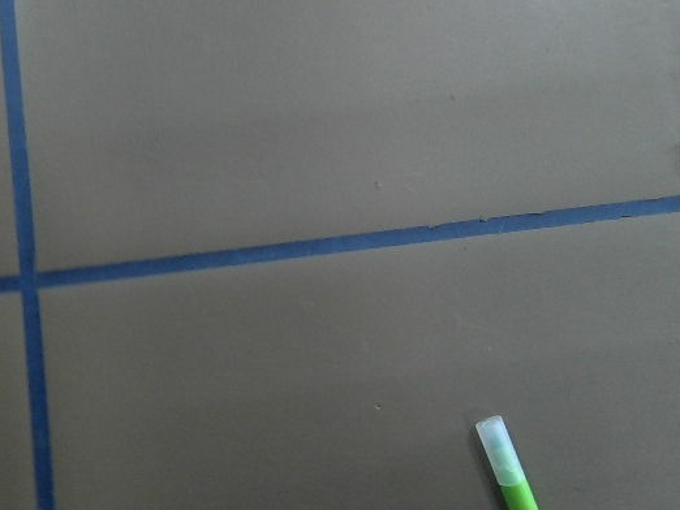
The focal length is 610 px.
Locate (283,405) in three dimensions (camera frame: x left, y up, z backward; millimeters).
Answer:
(32, -86, -347)

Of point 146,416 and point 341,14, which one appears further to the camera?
point 341,14

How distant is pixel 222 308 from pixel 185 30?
169 mm

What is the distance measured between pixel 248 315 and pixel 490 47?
0.724 feet

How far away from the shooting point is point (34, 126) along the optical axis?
348 millimetres

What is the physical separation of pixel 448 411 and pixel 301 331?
0.097 meters

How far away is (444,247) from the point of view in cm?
36.3

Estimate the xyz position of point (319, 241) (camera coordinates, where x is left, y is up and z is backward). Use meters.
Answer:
(0.012, 0.008, -0.357)

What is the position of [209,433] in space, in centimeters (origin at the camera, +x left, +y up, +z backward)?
(7.4, -10.1, -34.2)

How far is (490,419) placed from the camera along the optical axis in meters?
0.354

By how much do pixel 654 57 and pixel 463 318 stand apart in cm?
20.5

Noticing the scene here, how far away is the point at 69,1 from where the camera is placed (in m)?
0.356

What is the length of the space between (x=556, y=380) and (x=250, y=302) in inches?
7.30

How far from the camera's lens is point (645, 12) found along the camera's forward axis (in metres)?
0.386

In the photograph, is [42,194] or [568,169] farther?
[568,169]

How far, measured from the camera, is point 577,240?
0.370 m

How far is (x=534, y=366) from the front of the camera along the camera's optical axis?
0.361 metres

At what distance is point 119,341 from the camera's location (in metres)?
0.342

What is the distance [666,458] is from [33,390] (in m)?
0.368

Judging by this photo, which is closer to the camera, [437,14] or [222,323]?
[222,323]

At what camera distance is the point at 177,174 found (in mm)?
353
